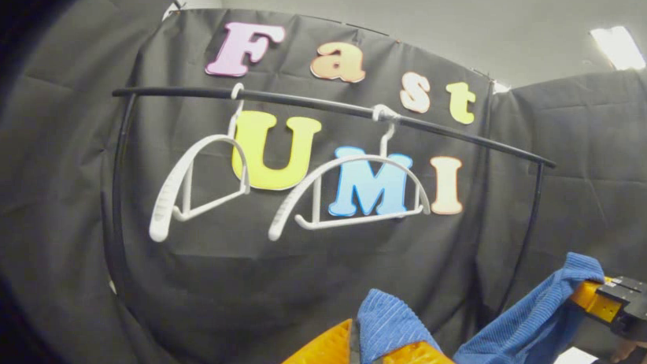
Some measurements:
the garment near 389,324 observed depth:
10.3 cm
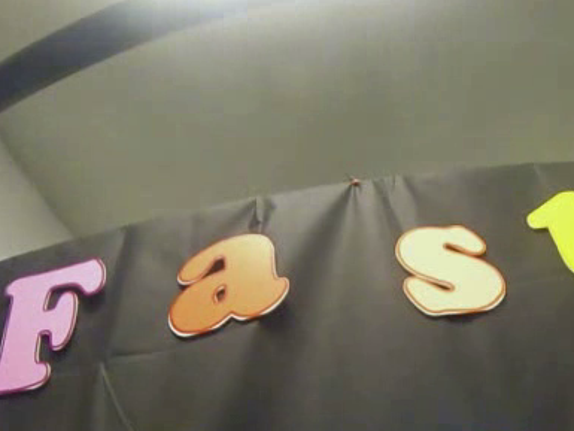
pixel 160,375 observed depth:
69.7 cm
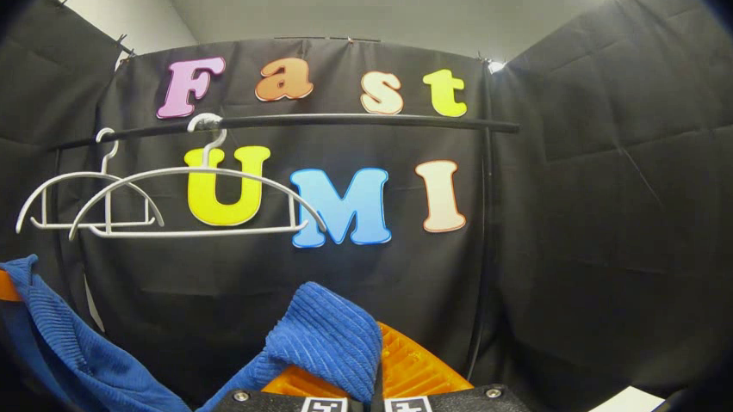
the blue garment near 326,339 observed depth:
10.7 cm
